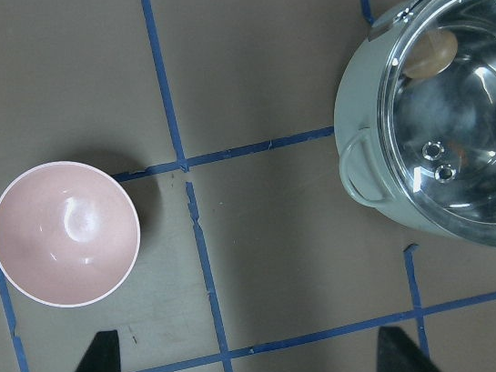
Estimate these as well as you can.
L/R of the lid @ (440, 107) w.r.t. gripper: right
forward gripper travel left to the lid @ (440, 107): 305 mm
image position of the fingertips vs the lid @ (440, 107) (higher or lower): lower
